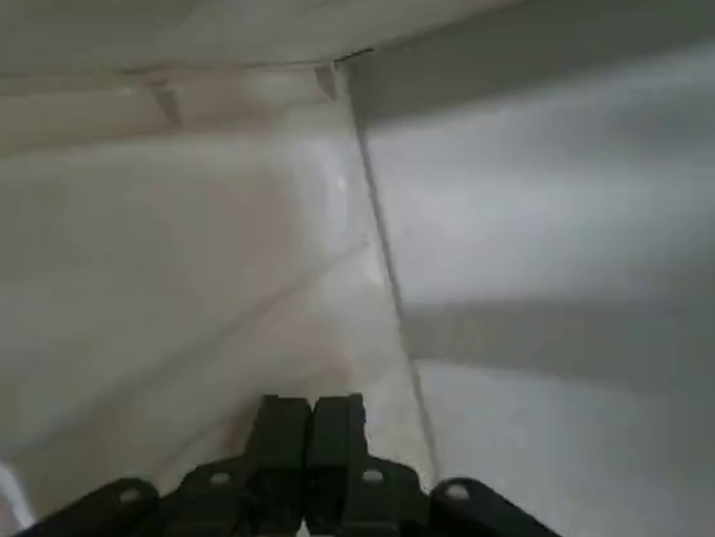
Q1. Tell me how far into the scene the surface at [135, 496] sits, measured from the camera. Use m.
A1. 0.095 m

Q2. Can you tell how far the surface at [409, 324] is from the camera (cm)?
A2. 22.7 cm

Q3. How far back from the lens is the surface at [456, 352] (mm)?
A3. 219 mm

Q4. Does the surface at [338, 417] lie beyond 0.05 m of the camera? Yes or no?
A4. yes

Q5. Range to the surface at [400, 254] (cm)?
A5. 21.7 cm

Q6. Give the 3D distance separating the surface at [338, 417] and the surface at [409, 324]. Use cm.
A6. 9.9 cm

